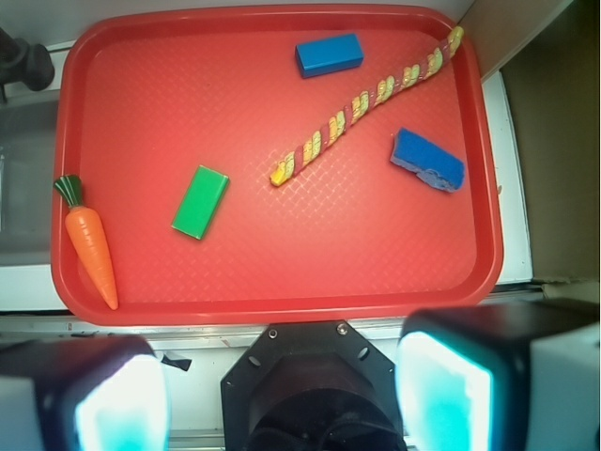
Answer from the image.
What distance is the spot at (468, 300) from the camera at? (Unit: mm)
267 mm.

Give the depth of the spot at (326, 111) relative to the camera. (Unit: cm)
29.7 cm.

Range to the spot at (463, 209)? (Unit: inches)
11.4 in.

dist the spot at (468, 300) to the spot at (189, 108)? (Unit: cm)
31.3 cm.

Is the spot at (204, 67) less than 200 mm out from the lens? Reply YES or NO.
NO.

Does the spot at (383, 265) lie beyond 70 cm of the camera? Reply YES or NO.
NO.

